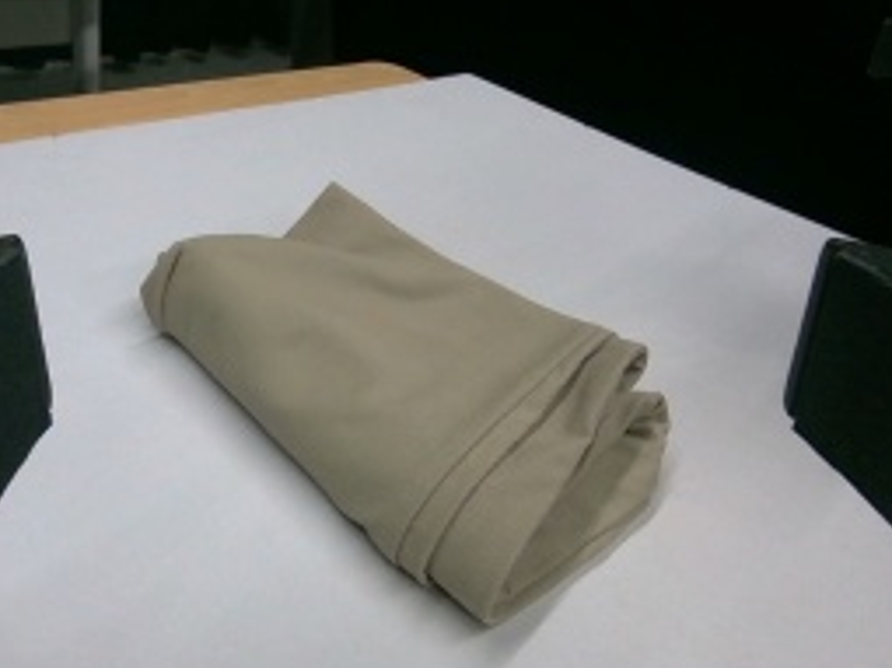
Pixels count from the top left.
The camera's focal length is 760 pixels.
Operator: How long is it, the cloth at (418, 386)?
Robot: 0.183 m
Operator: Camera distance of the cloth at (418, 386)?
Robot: 0.253 m
